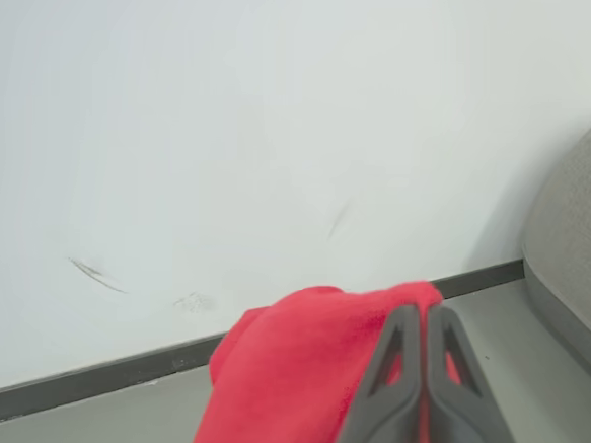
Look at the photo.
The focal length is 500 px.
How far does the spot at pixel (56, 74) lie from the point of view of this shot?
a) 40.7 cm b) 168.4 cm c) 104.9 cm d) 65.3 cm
a) 40.7 cm
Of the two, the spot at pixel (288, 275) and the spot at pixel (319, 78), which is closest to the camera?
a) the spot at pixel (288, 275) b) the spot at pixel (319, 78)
b) the spot at pixel (319, 78)
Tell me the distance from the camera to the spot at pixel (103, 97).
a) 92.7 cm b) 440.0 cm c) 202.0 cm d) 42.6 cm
d) 42.6 cm
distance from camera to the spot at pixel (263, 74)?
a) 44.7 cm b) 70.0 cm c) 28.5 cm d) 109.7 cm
a) 44.7 cm
